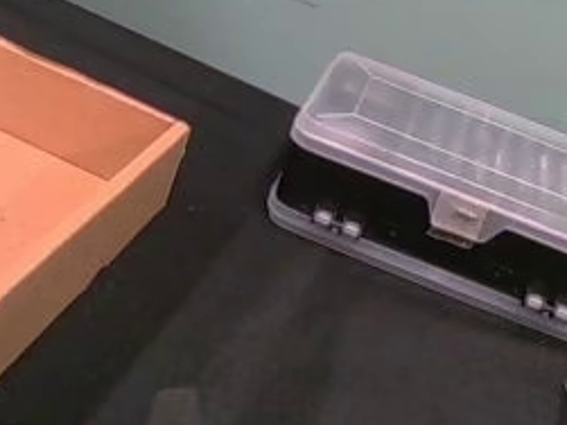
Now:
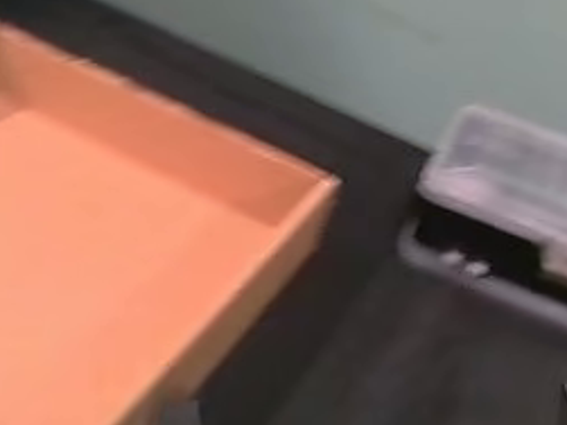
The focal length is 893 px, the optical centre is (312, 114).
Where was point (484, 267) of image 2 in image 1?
[356, 228]
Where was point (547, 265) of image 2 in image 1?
[436, 221]
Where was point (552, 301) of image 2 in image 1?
[432, 265]
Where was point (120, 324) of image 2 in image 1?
out of view
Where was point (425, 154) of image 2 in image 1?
[295, 108]
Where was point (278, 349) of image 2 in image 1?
[114, 318]
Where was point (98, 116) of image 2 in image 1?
out of view
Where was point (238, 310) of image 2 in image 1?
[61, 268]
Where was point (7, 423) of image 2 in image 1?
out of view
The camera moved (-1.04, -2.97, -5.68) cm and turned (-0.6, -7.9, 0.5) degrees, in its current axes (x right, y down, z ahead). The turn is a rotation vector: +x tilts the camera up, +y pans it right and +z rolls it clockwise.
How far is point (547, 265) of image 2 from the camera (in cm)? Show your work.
Match in image 1: (436, 221)
Lens distortion: small
Without the rotation = (436, 221) rotated by (0.6, 7.9, -0.5) degrees = (565, 213)
Disparity in y = 213 − 265 = -52 px
Pixels from centre = 213 − 114 = 99 px
Depth = (focal length × move down − pixels from centre × move ahead) / disparity = (893 × (-2.97) − 99 × (-5.68)) / (-52) = (-2652.21 − (-562.32)) / (-52) = -2089.89 / (-52) = 40.2 cm
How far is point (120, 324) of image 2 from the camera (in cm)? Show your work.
Match in image 1: out of view, so can't triangulate
Depth by eye ≈ 35.3 cm
